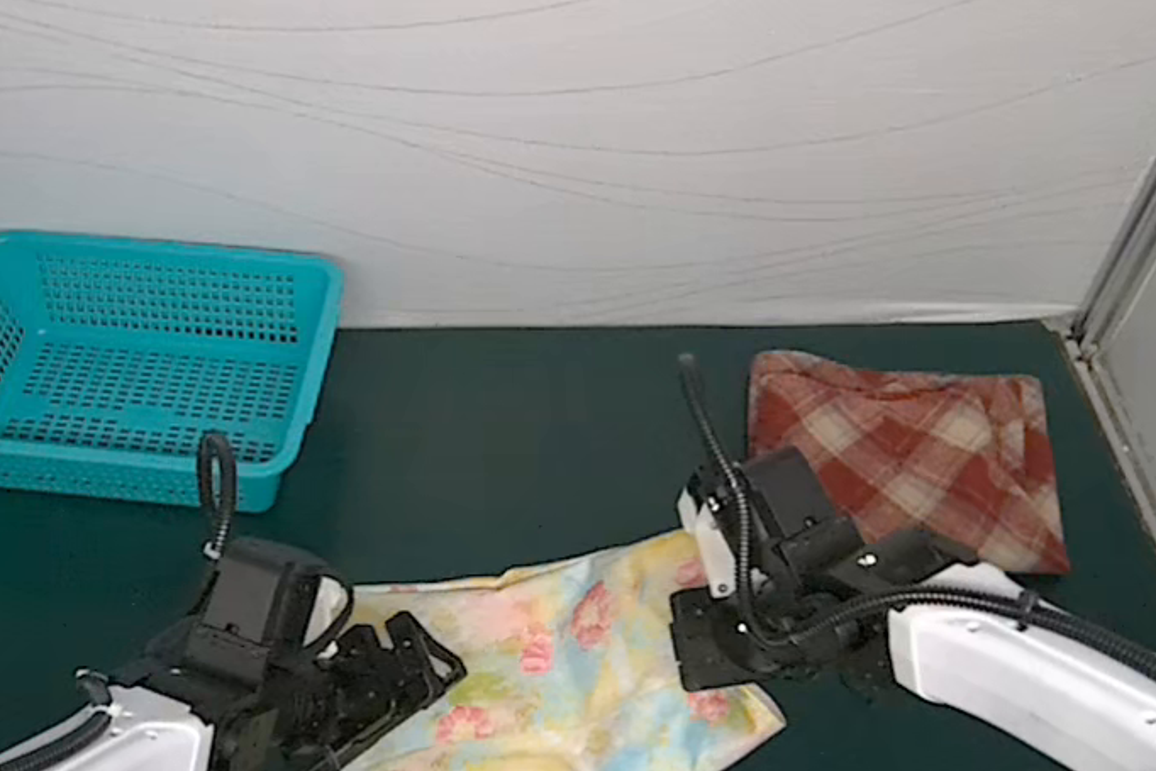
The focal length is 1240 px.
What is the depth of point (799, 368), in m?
1.17
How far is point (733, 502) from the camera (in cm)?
71.5
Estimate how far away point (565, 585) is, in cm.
99.2
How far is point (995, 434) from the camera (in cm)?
112.0
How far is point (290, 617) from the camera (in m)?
0.74
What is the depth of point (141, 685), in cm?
65.9
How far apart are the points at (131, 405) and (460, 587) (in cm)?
38.3
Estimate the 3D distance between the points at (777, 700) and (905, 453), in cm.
33.0
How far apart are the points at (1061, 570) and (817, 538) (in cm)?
45.9
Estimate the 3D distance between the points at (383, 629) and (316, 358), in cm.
32.0
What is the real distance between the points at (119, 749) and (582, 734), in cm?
43.7
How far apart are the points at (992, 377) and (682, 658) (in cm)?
53.1
